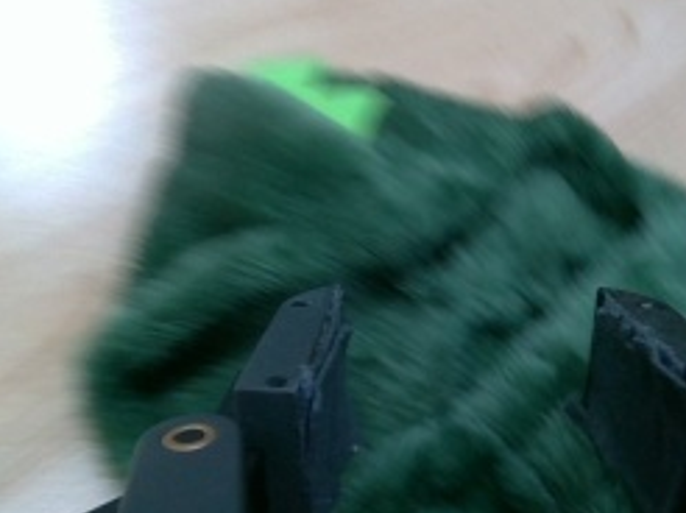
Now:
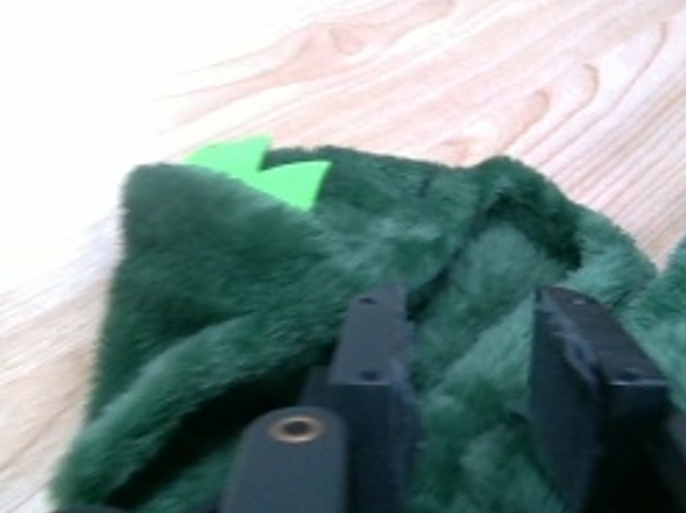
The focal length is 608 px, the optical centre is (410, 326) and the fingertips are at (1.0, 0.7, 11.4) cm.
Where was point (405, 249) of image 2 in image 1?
[447, 185]
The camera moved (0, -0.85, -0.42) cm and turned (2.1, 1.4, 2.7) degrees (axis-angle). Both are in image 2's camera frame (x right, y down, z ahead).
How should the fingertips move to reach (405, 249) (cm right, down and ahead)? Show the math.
Same point in image 1: (447, 185)
Lens distortion: small
Corrected for the turn = (447, 185) rotated by (-2.1, -1.4, -2.7) degrees = (426, 207)
Disparity in y = 207 - 249 = -42 px
Pixels from centre = 207 - 326 = -119 px
Depth = (focal length * move down - pixels from centre * move ahead) / disparity = (608 * (-0.85) - (-119) * (-0.42)) / (-42) = (-516.8 - 49.98) / (-42) = -566.78 / (-42) = 13.5 cm
Right of the camera = (x - centre x) * depth / focal length = (405 - 410) * 13.5 / 608 = -0.1 cm
Down from the camera = (y - centre y) * depth / focal length = (249 - 326) * 13.5 / 608 = -1.7 cm
From the fingertips = (right, down, depth) - fingertips = (-0.1, -1.7, 13.5) - (1.0, 0.7, 11.4) = (-1.1, -2.4, 2.1) cm
Would closing now pinch that exact spot? no
